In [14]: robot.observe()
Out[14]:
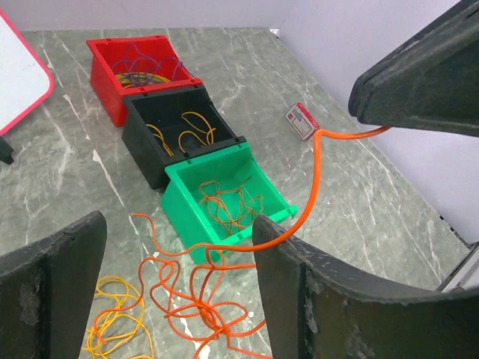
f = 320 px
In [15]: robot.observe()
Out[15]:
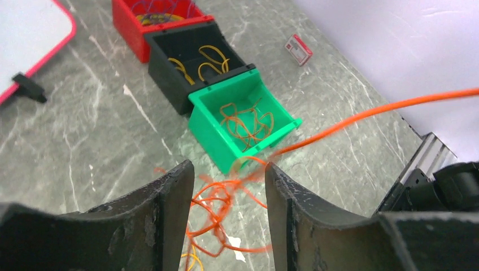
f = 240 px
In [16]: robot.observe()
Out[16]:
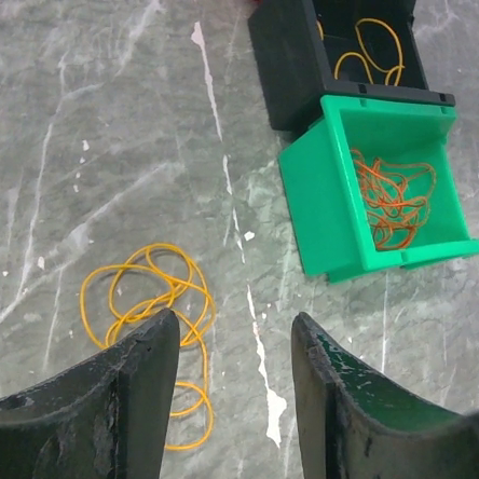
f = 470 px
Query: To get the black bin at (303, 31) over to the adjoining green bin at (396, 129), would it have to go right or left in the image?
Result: right
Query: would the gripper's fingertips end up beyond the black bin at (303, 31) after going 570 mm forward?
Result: Yes
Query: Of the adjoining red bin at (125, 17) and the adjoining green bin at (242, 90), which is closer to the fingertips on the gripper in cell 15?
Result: adjoining green bin
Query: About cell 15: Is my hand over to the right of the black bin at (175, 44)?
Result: Yes
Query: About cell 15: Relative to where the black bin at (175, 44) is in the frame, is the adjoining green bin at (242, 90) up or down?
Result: down
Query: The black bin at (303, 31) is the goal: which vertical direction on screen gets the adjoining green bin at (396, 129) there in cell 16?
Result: up
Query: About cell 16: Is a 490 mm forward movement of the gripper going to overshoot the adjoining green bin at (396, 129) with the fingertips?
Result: Yes
